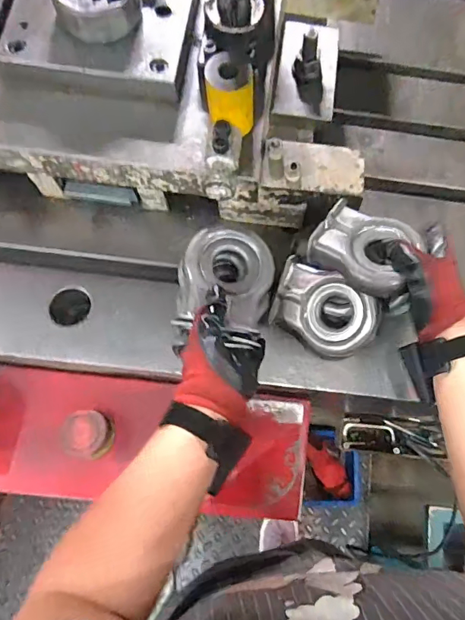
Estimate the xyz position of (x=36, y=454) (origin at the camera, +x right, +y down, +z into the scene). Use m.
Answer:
(-0.243, 0.186, 0.597)

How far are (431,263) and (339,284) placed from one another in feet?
0.34

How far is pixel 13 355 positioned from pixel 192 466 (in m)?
0.31

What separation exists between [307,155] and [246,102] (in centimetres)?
9.0

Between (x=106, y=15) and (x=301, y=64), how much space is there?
235 millimetres

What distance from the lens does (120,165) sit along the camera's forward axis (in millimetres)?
556

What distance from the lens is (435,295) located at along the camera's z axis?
0.45 meters

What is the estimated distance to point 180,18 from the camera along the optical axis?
0.59 meters

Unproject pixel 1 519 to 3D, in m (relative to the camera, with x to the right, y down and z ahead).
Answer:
(-0.680, 0.636, 1.410)

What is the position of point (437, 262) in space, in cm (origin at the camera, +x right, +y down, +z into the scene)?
(21.9, -4.9, 45.8)

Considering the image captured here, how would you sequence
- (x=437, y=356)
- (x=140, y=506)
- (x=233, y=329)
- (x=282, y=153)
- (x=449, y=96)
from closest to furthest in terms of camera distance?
1. (x=140, y=506)
2. (x=437, y=356)
3. (x=233, y=329)
4. (x=282, y=153)
5. (x=449, y=96)

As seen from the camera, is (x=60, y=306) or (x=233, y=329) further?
(x=60, y=306)

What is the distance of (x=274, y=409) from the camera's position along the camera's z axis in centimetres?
51.5

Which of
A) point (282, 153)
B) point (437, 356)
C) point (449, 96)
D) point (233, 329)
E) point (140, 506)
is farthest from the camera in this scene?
point (449, 96)

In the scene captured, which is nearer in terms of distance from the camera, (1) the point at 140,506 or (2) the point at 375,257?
(1) the point at 140,506

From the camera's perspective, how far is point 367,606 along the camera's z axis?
0.25 metres

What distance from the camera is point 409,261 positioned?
0.46 m

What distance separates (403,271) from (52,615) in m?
0.42

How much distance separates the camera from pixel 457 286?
1.454 feet

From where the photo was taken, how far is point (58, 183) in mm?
628

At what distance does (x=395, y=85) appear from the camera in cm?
67.5

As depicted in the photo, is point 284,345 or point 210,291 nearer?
point 210,291

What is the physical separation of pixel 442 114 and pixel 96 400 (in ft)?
2.16
